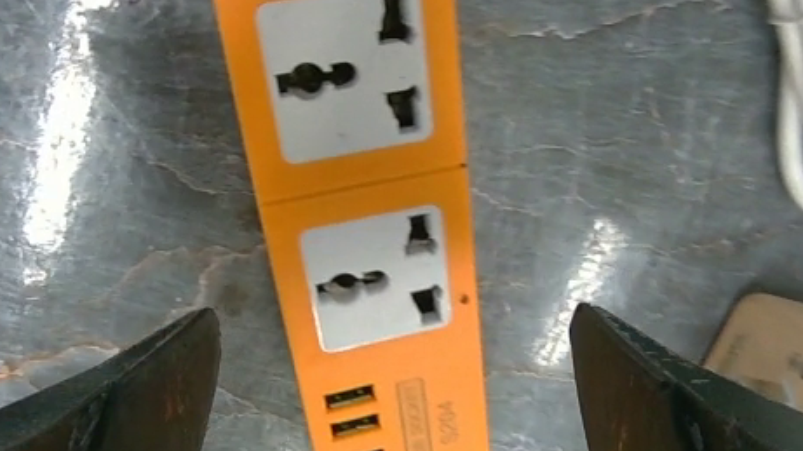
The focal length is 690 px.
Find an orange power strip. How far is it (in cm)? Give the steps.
Position in the image: (359, 208)
Endpoints: (261, 226), (471, 209)
Apparent size = √((471 - 261)² + (226 - 209)²) = 211 px
Real size ≈ 4.9 cm
Distance from the camera = focal length · real size / apparent size = 690 · 4.9 / 211 = 16.0 cm
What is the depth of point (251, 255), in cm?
18.7
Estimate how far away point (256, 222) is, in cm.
18.4
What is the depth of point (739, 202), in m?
0.22
